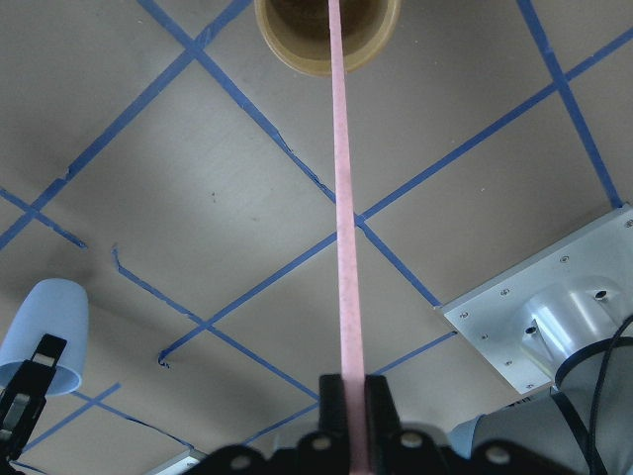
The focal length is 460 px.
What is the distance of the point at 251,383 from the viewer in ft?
2.226

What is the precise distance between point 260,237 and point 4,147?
25.9cm

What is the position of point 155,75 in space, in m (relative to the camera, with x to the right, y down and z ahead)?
(-0.141, -0.141, 0.399)

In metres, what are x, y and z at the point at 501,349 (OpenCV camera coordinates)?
(0.262, 0.160, 0.656)

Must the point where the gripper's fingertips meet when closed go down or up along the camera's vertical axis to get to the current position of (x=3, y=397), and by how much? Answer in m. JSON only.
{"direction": "down", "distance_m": 0.072}

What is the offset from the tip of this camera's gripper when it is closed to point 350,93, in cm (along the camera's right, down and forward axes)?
(1.8, -19.0, 26.3)

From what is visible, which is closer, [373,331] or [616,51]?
[616,51]

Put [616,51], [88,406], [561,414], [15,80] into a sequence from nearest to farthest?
[15,80] < [616,51] < [561,414] < [88,406]

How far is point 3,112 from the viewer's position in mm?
407

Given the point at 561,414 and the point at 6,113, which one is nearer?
the point at 6,113

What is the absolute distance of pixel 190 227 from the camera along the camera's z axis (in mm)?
499

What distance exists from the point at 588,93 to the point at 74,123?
1.593ft

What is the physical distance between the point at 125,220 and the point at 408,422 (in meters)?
0.566

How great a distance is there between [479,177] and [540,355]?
10.14 inches

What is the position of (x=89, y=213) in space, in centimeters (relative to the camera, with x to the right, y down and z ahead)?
(-23.8, -2.5, 47.8)

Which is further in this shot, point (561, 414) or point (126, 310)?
point (126, 310)

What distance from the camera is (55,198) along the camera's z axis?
464 millimetres

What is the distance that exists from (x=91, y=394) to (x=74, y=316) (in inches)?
9.99

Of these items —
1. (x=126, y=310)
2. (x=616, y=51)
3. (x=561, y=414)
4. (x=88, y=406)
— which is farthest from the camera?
(x=88, y=406)

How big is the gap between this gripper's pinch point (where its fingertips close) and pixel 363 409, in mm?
20

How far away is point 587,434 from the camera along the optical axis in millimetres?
469

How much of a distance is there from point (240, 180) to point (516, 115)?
281 mm

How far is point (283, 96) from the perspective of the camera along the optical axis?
42.0 centimetres

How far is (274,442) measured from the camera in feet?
2.545

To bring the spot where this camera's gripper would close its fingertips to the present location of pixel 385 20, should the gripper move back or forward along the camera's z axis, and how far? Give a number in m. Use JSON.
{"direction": "forward", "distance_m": 0.112}

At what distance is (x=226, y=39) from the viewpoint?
1.266ft

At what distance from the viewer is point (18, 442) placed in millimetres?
360
